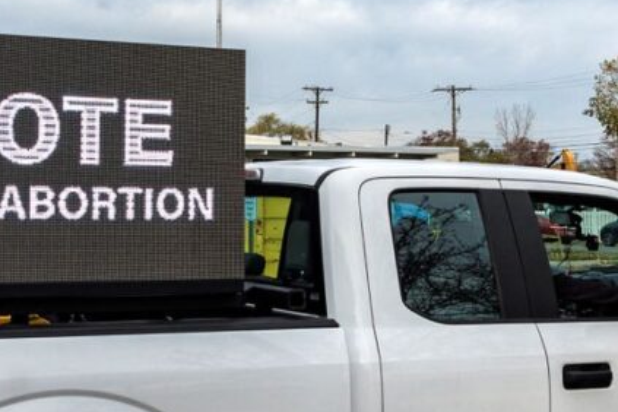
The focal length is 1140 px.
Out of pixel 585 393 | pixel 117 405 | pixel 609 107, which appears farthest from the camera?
pixel 609 107

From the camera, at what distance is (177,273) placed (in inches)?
146

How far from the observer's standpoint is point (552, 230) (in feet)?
14.8

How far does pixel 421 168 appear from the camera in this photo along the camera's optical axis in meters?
4.26

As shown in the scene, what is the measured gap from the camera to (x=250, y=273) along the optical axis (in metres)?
4.81

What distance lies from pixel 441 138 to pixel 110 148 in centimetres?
7192

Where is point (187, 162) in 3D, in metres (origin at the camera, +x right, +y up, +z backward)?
(-0.39, 0.14, -3.72)

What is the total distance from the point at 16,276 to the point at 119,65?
29.0 inches

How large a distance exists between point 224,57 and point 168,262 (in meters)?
0.70

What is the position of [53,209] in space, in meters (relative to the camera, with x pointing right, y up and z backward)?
(-0.79, -0.01, -3.52)

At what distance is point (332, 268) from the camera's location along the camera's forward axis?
3961 millimetres

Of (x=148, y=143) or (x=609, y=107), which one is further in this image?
(x=609, y=107)

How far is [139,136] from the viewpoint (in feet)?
11.9

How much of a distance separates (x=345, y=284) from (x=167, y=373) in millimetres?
738

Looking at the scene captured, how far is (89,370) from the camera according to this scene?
3.41 m

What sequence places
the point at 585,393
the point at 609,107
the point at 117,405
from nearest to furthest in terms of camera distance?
the point at 117,405
the point at 585,393
the point at 609,107

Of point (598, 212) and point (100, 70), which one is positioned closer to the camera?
point (100, 70)

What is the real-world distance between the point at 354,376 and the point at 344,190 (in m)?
0.68

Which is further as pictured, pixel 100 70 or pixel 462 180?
pixel 462 180

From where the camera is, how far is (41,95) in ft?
11.5

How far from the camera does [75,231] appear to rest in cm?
354

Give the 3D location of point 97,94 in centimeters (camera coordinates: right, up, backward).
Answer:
(-66, 35, -358)

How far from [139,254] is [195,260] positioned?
190 millimetres
